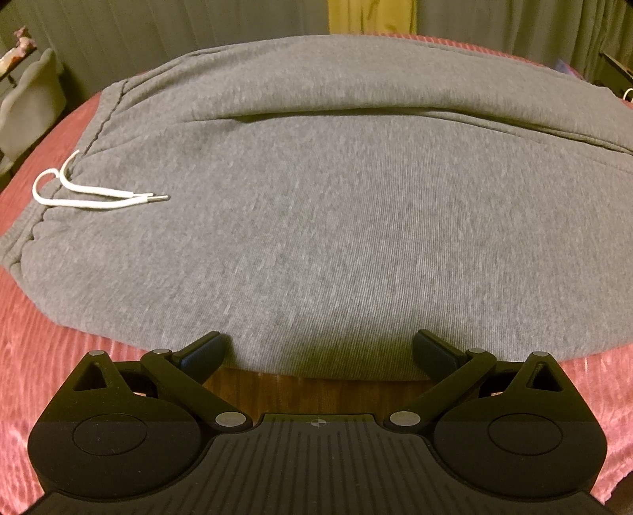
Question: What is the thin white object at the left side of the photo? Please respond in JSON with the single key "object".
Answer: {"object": "drawstring"}

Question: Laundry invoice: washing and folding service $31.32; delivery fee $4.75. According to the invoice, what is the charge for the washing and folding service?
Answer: The washing and folding service costs $31.32.

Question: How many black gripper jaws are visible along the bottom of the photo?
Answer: Two jaws

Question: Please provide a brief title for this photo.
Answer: Grey Garment on a Pink Cover

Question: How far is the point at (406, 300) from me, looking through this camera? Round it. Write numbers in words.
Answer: fifteen centimetres

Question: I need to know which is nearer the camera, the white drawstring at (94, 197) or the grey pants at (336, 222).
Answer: the grey pants

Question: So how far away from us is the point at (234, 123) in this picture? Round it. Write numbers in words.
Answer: twenty-two centimetres

